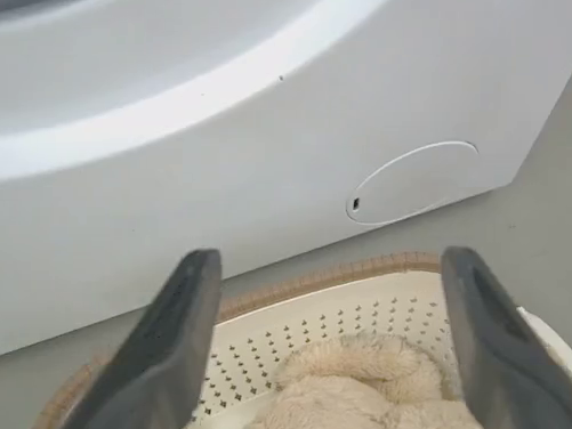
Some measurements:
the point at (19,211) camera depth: 32.0cm.
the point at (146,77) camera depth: 29.0cm.
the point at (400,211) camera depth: 47.7cm.
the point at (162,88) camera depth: 29.7cm.
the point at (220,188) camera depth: 36.2cm.
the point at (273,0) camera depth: 27.3cm.
